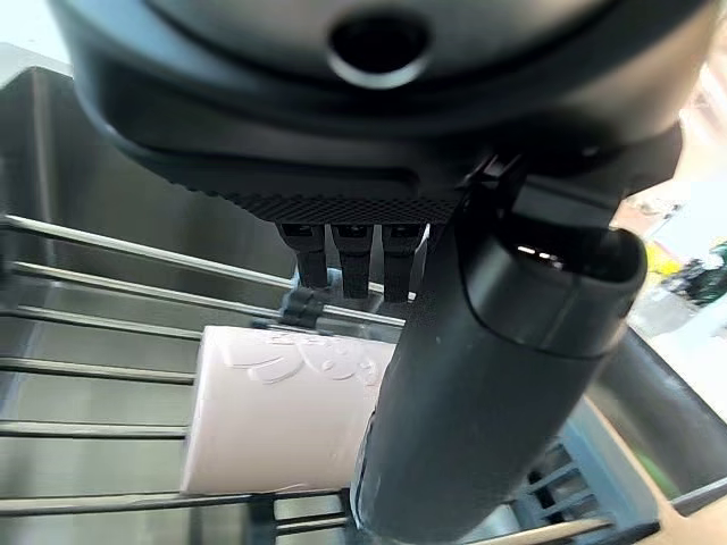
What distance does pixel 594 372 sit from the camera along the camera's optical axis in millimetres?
66

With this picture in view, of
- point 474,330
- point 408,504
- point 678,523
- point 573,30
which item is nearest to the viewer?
point 573,30

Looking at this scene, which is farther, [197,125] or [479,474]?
[479,474]

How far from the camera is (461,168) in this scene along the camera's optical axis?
0.062 m

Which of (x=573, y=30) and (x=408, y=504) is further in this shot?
(x=408, y=504)

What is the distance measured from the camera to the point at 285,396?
0.157 metres

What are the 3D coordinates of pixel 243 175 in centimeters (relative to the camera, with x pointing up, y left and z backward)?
(2.0, 2.5, -6.1)

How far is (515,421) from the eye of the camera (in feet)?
0.231

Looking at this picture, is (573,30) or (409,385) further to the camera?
(409,385)

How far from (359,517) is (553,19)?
0.123 metres

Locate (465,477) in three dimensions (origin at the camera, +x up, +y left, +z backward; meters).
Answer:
(-0.044, -0.019, -0.079)

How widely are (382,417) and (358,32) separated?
8.2 centimetres

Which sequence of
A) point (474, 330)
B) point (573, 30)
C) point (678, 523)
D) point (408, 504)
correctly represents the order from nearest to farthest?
point (573, 30) < point (474, 330) < point (408, 504) < point (678, 523)

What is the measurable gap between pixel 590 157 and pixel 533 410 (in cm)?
4.8

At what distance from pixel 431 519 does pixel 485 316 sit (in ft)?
0.194

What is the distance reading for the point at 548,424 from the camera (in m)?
0.071

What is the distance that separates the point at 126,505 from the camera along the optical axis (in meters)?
0.159

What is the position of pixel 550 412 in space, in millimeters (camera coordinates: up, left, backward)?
(-25, -34, -69)

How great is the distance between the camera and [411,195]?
0.228 feet

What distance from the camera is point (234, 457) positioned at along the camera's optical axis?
0.498 ft

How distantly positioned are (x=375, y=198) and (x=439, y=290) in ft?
0.078

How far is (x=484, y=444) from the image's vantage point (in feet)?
0.243

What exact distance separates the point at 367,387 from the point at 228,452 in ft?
0.219
